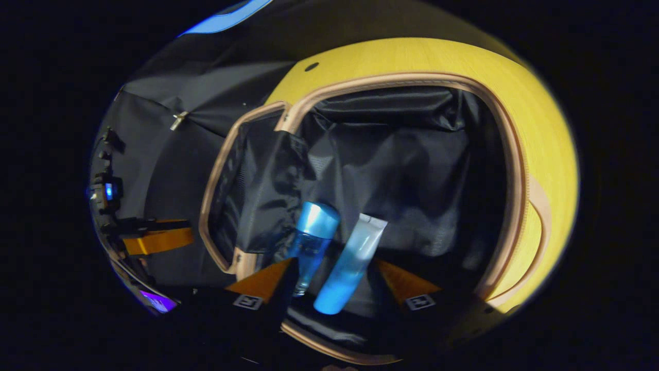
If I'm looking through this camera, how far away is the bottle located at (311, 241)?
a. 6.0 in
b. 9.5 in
a
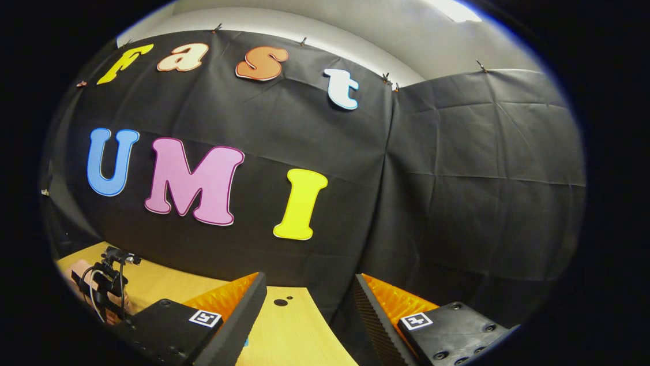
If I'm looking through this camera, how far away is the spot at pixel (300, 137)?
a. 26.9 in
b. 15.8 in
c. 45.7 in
a
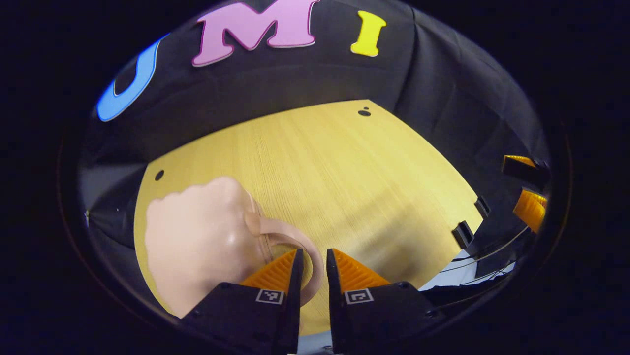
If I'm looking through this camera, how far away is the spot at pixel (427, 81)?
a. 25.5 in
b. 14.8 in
b
